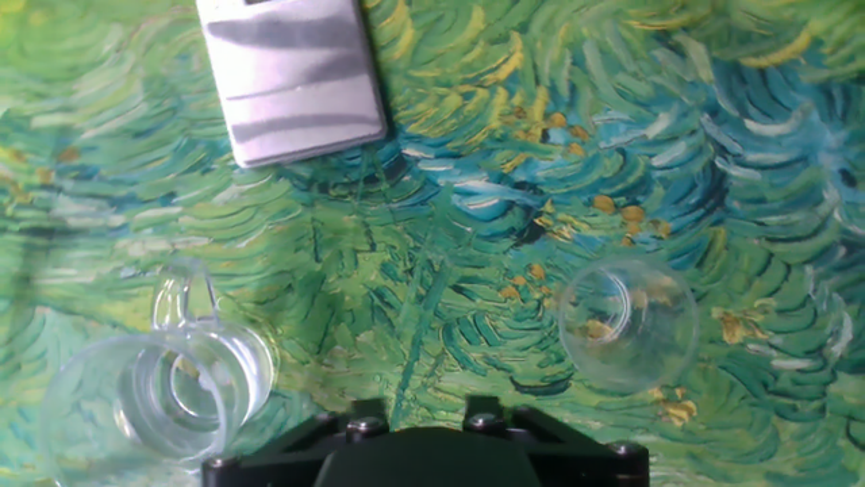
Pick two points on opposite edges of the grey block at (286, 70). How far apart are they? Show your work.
True span ≈ 10.8 cm
Opposite edges: (216, 88), (371, 50)
Span in pixels = √((371 - 216)² + (88 - 50)²) = 160 px
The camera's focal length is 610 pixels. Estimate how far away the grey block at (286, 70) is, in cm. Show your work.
Distance from the camera = focal length × true span / span in pixels = 610 × 10.8 / 160 = 41.2 cm
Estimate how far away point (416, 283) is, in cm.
42.6
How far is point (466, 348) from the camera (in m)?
0.43
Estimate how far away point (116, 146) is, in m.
0.42
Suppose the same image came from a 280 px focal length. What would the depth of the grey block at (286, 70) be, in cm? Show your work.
Distance from the camera = focal length × true span / span in pixels = 280 × 10.8 / 160 = 18.9 cm
